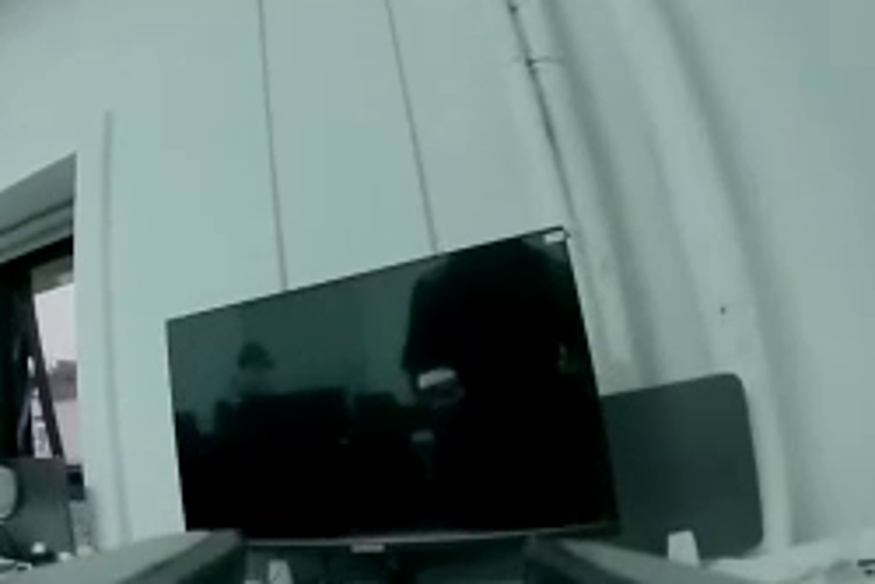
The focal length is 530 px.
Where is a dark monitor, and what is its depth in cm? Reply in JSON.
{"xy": [414, 403], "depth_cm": 65.3}
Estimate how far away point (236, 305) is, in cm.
76.8
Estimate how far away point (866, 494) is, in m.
0.608
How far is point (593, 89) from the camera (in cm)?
86.2
